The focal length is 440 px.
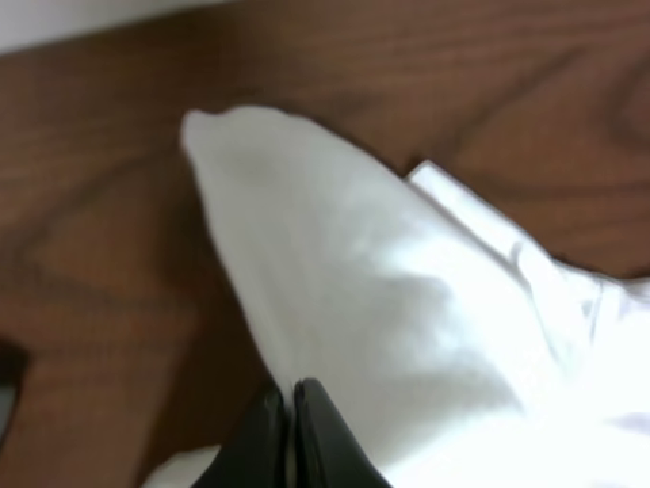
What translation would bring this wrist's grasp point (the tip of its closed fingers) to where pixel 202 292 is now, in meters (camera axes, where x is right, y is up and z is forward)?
(-0.046, 0.013, 0.097)

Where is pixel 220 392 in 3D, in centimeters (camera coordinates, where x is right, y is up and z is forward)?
(-4.6, -6.5, 18.8)

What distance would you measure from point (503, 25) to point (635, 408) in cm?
18.8

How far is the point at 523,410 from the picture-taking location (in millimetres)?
186

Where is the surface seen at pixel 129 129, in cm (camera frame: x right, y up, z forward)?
(-9.1, 5.3, 19.7)

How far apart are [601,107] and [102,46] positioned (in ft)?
0.796

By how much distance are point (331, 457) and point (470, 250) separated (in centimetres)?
14.6

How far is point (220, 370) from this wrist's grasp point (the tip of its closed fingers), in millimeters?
104

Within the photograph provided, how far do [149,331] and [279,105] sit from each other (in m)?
0.119

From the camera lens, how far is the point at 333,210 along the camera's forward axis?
0.185 meters

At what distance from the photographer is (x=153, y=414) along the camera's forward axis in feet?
0.603

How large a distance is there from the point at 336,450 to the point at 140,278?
0.503 ft

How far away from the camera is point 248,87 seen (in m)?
0.205

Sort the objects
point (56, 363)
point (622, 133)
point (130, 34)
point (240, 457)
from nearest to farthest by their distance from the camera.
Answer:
point (240, 457), point (56, 363), point (130, 34), point (622, 133)

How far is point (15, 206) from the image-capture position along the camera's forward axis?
7.38 inches

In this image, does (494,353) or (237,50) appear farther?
(237,50)

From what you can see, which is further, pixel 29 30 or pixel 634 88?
pixel 634 88

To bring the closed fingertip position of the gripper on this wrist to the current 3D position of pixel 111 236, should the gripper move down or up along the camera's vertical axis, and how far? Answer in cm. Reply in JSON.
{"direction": "up", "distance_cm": 3.7}

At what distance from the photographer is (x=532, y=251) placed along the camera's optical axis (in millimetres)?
202

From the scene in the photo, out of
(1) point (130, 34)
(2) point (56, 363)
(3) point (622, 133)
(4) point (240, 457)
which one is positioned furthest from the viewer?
(3) point (622, 133)

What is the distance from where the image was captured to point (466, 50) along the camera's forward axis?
219 mm

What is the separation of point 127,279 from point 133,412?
57 millimetres

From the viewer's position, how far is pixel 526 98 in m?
0.220

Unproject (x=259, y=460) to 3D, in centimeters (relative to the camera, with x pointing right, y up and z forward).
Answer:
(-0.9, -3.0, 6.0)

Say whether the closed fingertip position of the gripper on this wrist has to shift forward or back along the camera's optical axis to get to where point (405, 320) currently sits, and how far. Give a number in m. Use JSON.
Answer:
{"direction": "forward", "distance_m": 0.087}

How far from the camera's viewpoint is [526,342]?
0.190 m

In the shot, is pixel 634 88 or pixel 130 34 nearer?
pixel 130 34
